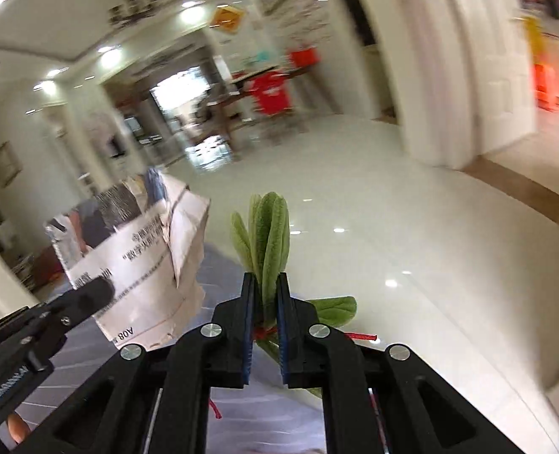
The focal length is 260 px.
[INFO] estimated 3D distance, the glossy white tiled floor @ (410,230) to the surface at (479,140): 0.86 m
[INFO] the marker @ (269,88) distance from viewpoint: No marker in view
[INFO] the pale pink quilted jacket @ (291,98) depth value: Pale pink quilted jacket not found
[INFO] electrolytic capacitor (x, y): No electrolytic capacitor in view
